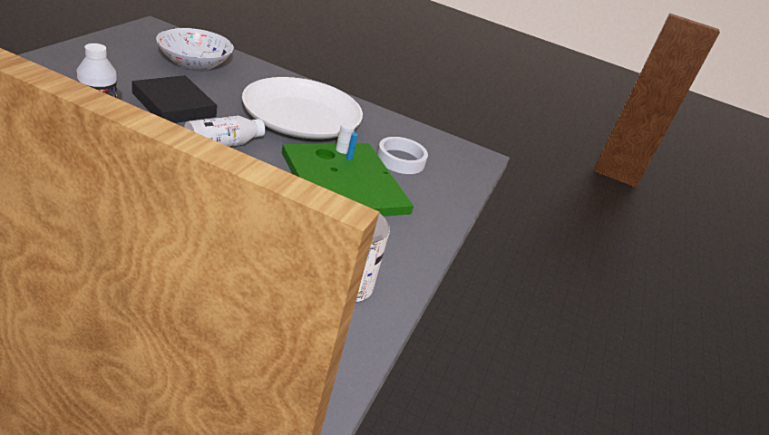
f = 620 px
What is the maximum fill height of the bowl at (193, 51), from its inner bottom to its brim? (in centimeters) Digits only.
4.2

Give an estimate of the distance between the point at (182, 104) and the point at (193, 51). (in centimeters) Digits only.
28.8

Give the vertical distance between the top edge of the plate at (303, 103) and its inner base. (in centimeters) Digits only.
2.7

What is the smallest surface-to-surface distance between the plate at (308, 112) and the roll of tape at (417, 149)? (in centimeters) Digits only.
5.5

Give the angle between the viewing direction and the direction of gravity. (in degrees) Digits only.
56

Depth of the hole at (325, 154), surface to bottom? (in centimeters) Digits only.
1.2

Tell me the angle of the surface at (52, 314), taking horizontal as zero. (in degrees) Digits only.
90

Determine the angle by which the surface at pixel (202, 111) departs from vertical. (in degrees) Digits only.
1

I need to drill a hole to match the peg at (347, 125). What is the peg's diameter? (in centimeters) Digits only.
2.5

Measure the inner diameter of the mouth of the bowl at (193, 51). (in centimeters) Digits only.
14.8

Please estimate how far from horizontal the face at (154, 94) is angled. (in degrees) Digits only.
0

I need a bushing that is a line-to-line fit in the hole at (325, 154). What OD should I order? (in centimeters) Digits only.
3.4

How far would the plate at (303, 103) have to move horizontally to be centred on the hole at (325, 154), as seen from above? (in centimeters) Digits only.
15.8

